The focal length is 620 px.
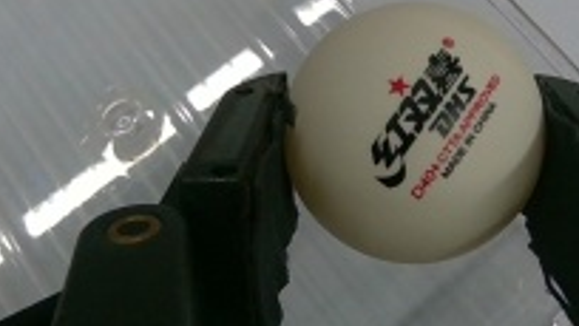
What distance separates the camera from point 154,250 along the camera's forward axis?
0.227 feet

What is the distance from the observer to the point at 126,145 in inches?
7.66

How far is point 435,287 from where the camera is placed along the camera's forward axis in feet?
0.58

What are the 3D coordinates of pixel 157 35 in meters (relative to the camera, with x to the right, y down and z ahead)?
(-0.042, -0.041, 0.199)

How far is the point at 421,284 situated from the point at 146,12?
12.1 centimetres

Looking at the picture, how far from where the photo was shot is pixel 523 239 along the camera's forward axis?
17.8cm

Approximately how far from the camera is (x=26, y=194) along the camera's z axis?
0.20 meters

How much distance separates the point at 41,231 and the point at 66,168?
0.02 meters

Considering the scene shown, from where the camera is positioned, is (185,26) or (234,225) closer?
(234,225)

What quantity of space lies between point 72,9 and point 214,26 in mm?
47

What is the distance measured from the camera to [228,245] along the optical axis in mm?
77

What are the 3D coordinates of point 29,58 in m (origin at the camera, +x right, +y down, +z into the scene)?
(-0.082, -0.034, 0.202)

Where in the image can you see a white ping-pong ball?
(415,131)

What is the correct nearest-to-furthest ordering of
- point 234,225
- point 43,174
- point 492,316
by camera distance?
point 234,225 → point 492,316 → point 43,174

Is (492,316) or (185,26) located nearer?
(492,316)

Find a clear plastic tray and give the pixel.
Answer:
(7,49)

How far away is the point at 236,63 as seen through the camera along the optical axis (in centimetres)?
19.5

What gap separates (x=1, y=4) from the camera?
0.21m
